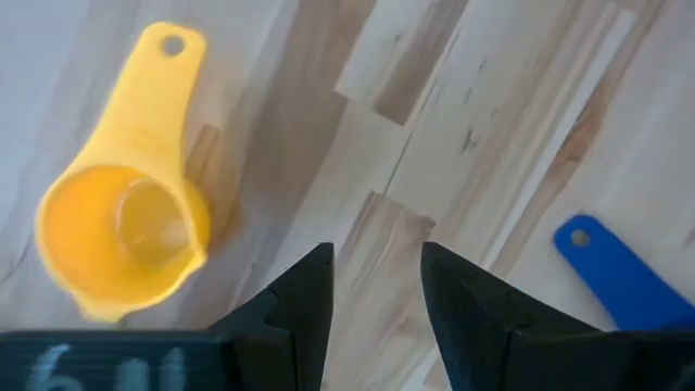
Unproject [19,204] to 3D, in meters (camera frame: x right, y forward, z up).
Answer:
(-0.185, 0.195, -0.003)

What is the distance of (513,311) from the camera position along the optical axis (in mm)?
65

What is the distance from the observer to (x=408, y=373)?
225mm

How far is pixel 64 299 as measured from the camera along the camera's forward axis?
0.673 ft

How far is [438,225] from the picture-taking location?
0.689 feet

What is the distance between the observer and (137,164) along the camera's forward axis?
157 millimetres

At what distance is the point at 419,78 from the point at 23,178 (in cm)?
22.7

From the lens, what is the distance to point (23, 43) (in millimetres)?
182

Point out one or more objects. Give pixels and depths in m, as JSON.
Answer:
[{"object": "yellow cup", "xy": [119, 232], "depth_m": 0.196}]

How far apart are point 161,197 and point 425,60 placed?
0.166 metres

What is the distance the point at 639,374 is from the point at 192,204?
0.174 m

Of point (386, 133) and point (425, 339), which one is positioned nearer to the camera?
point (386, 133)

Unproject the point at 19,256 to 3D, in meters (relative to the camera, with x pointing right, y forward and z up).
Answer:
(-0.190, 0.200, -0.033)

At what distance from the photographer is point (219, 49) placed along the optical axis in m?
0.188

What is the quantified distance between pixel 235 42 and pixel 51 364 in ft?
0.606

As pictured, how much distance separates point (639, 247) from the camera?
0.718 ft
